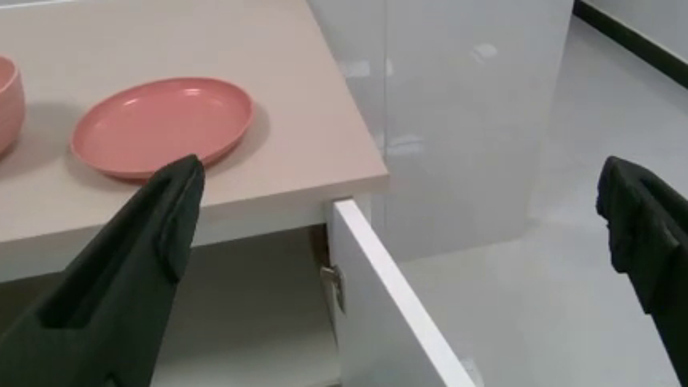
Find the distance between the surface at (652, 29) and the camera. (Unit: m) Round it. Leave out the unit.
1.84
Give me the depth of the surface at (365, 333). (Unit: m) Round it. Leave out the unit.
0.47
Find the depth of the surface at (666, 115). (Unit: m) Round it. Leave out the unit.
1.65
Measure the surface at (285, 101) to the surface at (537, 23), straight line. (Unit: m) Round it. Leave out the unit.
0.75
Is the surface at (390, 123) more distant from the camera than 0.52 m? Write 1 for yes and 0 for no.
1
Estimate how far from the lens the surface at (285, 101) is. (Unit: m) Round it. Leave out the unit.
0.54
